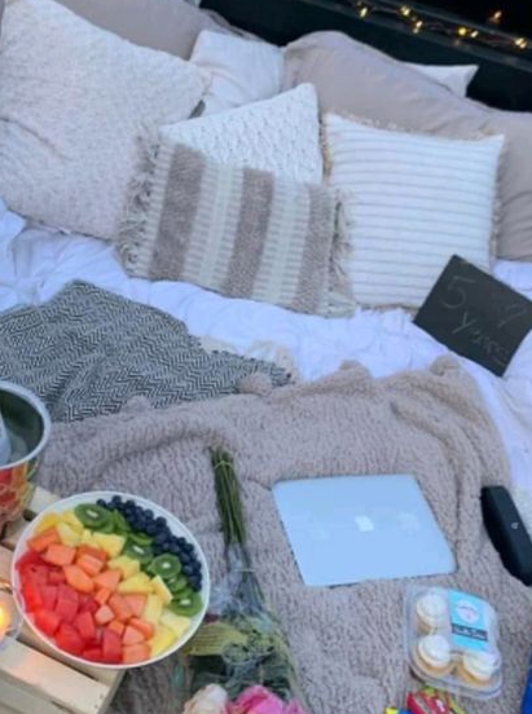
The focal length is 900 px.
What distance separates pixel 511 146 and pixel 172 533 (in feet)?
4.99

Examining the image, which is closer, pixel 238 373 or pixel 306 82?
pixel 238 373

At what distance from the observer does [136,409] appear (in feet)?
5.15

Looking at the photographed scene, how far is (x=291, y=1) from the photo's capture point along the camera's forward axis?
230 cm

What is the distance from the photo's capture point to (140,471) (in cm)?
147

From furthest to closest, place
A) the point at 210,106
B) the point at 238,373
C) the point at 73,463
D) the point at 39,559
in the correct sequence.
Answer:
the point at 210,106
the point at 238,373
the point at 73,463
the point at 39,559

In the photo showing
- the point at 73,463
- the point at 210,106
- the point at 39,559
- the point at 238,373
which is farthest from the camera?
the point at 210,106

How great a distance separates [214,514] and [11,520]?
0.35m

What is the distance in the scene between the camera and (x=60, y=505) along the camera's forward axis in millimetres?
1223

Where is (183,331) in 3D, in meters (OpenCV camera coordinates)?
(-0.16, -0.05, 1.79)

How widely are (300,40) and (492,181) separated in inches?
24.3

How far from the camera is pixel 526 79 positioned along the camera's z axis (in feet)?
7.97

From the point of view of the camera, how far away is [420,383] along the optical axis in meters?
1.82

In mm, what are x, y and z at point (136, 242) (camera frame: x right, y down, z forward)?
(-278, -246, 1917)

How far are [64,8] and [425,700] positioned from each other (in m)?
1.53

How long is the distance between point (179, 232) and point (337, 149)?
49cm

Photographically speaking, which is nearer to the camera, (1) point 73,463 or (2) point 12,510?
(2) point 12,510

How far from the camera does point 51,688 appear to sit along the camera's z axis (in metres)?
1.07

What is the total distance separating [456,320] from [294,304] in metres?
0.38

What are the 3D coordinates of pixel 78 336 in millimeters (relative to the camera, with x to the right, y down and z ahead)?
(-347, -39, 1674)

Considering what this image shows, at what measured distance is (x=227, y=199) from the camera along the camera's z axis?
194 cm

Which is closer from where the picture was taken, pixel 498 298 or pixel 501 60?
pixel 498 298

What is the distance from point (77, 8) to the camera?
2.01 m
